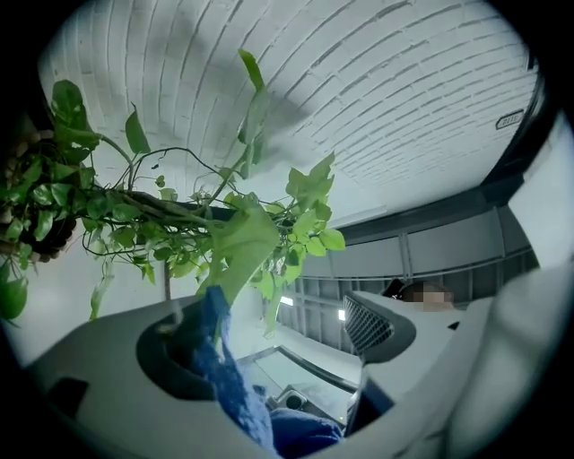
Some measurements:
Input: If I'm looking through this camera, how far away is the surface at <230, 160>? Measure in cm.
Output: 63.2
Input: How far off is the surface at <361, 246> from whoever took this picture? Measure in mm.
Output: 1986
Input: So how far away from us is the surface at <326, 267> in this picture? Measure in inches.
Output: 97.3
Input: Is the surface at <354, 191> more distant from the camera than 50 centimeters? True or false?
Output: true
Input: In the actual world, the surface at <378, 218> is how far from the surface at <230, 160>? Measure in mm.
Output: 2341
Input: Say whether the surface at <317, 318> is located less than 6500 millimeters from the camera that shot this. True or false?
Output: true
